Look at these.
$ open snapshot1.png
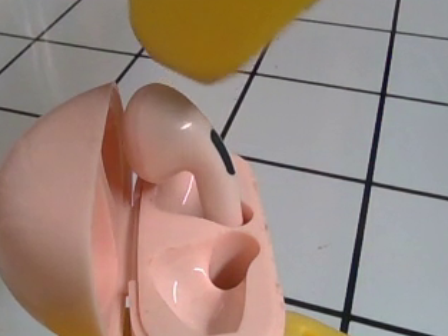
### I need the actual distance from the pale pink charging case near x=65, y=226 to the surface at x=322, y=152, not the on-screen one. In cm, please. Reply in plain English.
They're about 32.7 cm apart.

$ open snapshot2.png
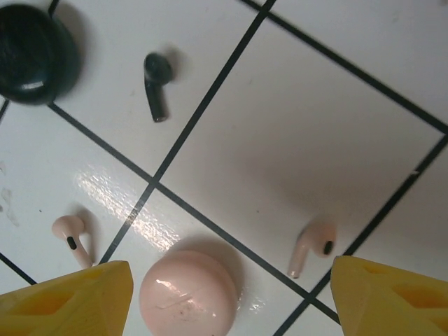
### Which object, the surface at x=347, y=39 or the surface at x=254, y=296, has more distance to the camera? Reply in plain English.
The surface at x=254, y=296 lies farther out.

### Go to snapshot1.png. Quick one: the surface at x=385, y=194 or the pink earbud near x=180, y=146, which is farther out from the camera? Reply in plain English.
My answer is the surface at x=385, y=194.

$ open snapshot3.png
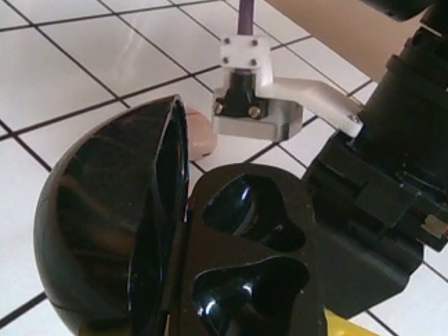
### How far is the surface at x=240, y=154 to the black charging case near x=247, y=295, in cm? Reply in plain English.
~35.6 cm

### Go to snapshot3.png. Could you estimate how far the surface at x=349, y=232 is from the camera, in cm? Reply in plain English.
Estimated at 24.5 cm.

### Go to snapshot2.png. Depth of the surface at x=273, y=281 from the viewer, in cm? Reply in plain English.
Around 14.1 cm.

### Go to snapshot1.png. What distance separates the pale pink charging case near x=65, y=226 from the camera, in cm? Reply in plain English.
Close to 6.5 cm.

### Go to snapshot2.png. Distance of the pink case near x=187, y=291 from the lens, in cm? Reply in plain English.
The pink case near x=187, y=291 sits about 13.2 cm away.

